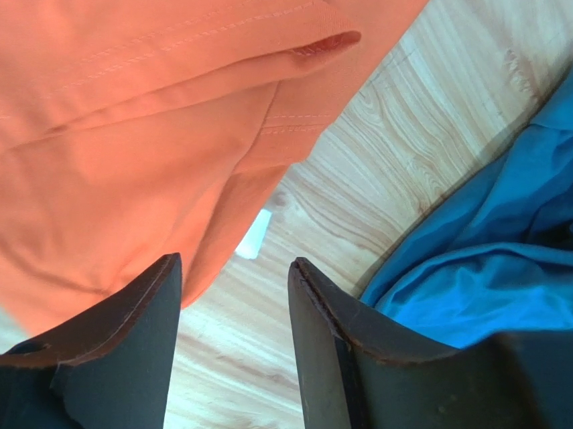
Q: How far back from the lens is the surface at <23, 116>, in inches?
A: Maybe 6.7 in.
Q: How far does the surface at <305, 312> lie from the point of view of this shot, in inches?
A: I'd estimate 4.4 in.
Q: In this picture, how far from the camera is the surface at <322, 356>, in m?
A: Estimated at 0.090 m.
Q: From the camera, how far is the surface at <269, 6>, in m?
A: Somewhere near 0.168 m.
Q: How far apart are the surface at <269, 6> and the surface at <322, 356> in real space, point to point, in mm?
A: That's roughly 136 mm.
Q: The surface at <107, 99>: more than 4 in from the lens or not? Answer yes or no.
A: Yes.
